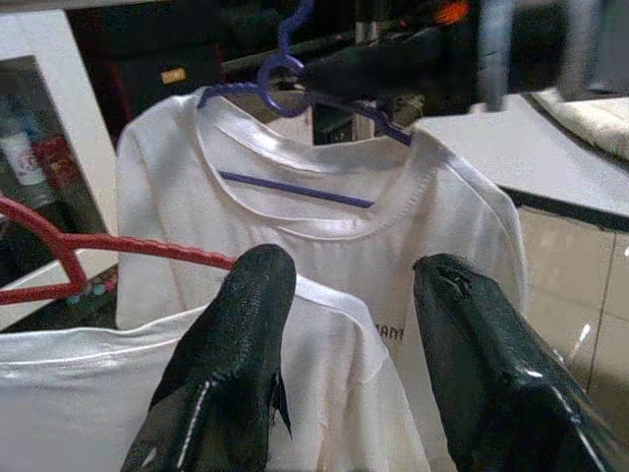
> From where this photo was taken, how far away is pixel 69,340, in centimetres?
17.7
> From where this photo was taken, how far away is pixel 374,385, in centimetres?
19.9
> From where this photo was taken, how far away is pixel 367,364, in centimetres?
19.4
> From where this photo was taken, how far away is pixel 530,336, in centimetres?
6.5
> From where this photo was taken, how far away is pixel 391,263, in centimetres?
29.2
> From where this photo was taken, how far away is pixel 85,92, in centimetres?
67.6
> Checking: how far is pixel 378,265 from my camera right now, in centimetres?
29.4
